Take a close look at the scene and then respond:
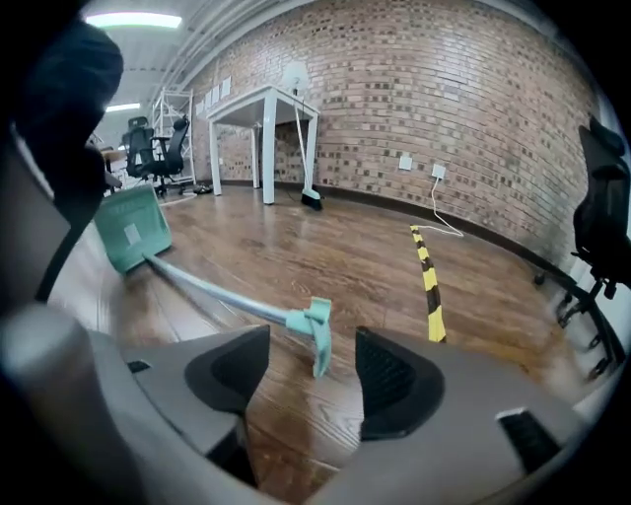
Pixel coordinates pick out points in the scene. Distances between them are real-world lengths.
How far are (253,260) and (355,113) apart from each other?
1.253 meters

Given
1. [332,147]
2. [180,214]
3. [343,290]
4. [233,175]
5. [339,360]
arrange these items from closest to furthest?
[339,360], [343,290], [180,214], [332,147], [233,175]

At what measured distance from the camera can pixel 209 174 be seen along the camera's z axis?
1.960m

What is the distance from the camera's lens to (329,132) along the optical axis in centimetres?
102.1

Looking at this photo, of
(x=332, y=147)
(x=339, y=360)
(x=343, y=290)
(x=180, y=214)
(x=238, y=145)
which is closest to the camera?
(x=339, y=360)

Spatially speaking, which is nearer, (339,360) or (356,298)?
(339,360)

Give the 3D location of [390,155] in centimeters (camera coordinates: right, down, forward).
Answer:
(53.6, -68.2, 90.5)

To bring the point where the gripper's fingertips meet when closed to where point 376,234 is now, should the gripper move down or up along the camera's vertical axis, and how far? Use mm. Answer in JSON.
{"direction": "up", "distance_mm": 116}

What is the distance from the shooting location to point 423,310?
257mm

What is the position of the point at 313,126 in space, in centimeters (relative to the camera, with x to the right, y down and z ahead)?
(-3.2, -98.3, 99.0)

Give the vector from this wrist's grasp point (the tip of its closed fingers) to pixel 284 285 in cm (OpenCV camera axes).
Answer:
(-6.2, 2.4, 20.0)

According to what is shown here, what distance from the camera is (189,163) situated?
6.683 feet

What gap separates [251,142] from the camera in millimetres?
1288

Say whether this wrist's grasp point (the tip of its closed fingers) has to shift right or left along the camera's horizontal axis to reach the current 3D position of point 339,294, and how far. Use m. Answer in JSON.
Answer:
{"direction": "right", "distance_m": 0.053}

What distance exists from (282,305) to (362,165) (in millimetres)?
1153

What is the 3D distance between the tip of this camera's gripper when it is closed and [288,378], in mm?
128

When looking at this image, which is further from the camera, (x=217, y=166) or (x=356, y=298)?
(x=217, y=166)

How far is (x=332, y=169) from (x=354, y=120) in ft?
1.385

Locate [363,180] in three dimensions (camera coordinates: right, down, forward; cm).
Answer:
(36.3, -54.4, 107.4)

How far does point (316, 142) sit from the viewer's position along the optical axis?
1102 mm

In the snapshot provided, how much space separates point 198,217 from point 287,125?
114.4 centimetres

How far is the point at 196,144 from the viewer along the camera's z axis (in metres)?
1.843

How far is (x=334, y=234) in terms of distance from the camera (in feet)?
1.857

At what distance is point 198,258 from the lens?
360mm

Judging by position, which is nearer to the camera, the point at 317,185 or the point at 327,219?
the point at 327,219

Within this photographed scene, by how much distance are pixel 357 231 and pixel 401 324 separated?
1.424 feet

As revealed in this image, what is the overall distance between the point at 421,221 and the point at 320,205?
0.688 m
